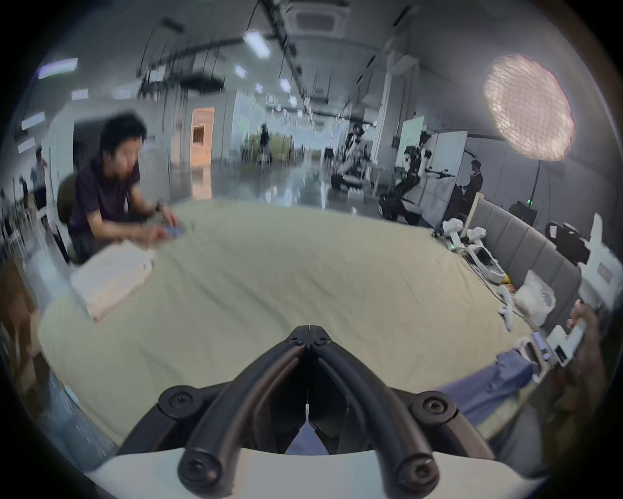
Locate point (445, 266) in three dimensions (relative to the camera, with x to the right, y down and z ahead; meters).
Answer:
(0.606, 0.075, 0.688)

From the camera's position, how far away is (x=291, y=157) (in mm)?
6291

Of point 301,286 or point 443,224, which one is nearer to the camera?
point 301,286

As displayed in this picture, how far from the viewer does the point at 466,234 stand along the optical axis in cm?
102.1

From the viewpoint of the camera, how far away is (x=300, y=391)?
0.08 meters

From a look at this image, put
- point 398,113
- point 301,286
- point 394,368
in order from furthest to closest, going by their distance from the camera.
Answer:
point 398,113 > point 301,286 > point 394,368

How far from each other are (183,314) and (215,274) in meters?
0.15

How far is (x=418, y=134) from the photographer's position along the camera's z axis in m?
2.85

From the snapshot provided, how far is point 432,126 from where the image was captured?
4904mm

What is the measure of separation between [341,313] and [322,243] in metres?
0.33

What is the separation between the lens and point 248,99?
498.2cm

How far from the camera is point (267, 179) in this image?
4081mm

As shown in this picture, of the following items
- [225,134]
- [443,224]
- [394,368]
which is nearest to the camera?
[394,368]

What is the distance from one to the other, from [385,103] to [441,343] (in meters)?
6.58

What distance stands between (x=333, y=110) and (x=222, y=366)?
7.66 m

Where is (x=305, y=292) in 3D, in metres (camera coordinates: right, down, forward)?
(-0.016, 0.104, 0.442)

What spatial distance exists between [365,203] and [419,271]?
3.02m

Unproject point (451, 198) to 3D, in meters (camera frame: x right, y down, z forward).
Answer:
(2.161, -0.812, 2.252)

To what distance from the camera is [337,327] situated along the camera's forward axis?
365 millimetres

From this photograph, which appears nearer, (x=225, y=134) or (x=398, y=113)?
(x=398, y=113)

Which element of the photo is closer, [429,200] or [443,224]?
[443,224]

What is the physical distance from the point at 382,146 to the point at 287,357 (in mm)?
6289

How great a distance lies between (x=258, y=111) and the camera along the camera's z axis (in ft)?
17.66
